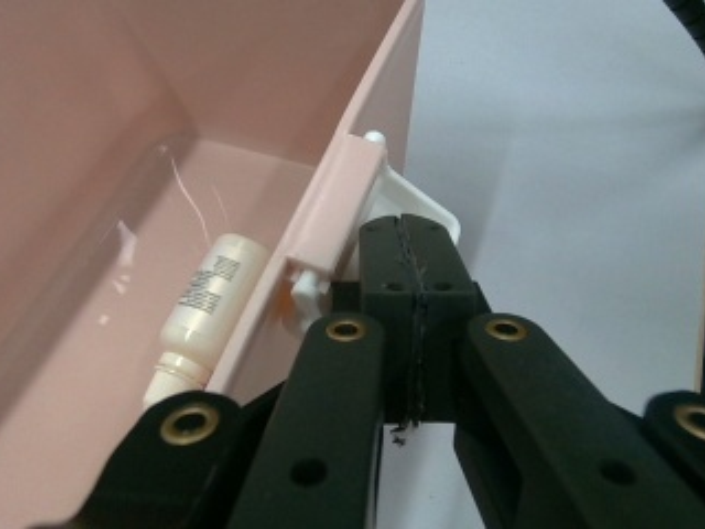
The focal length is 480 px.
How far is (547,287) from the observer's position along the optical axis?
220 millimetres

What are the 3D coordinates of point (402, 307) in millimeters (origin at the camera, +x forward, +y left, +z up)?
(85, -9, -8)

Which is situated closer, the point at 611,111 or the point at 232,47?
the point at 232,47

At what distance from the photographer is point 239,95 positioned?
239mm

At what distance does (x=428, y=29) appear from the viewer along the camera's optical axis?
0.321 metres

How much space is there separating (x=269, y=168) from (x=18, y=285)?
5.13 inches

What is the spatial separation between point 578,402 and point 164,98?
10.13 inches

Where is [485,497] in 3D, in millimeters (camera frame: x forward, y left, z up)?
(73, -21, -36)

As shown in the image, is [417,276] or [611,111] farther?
[611,111]

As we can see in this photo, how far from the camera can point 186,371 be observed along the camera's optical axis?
7.46 inches

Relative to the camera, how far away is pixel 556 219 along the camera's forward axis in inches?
9.43

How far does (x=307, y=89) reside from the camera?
22.1cm

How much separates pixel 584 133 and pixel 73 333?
0.284 m

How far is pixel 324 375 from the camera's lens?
0.222 feet

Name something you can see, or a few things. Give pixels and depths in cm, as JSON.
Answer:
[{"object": "small bottle", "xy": [203, 307], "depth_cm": 19.1}]

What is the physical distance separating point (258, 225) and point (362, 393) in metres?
0.191

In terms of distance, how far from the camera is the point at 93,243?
0.242 m
